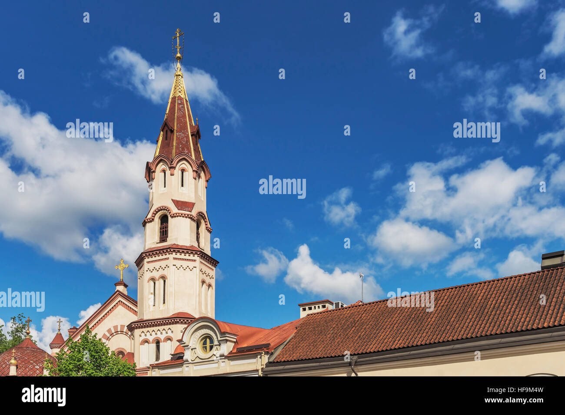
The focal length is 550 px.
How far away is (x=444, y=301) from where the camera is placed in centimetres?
2884

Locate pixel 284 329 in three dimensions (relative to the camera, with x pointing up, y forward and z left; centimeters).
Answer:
(-813, 3650, -10)

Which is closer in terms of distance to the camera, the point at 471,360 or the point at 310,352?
the point at 471,360

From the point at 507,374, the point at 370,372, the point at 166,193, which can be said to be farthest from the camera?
the point at 166,193

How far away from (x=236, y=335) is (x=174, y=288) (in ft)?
32.0

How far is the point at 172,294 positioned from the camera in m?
43.5

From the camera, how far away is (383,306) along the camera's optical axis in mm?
31734

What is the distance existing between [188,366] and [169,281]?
1020 centimetres

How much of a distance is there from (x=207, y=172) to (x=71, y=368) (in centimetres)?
2108

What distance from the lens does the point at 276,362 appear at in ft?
100

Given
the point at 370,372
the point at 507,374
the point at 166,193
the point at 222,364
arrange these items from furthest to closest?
the point at 166,193
the point at 222,364
the point at 370,372
the point at 507,374

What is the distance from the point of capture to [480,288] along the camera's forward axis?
1118 inches

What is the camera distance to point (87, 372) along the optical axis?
35.3m

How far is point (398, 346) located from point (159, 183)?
2787 centimetres

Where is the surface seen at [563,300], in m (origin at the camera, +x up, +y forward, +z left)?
(-4.04, 23.92, -12.21)

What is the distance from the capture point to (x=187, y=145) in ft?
162

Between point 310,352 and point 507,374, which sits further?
point 310,352

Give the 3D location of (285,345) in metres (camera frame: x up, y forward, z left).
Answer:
(-8.12, 32.34, -0.19)

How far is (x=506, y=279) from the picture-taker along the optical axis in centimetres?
2806

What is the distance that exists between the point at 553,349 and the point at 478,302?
200 inches

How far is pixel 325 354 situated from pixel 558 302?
38.2ft

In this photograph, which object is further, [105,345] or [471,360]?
[105,345]

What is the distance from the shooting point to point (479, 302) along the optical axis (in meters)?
27.1
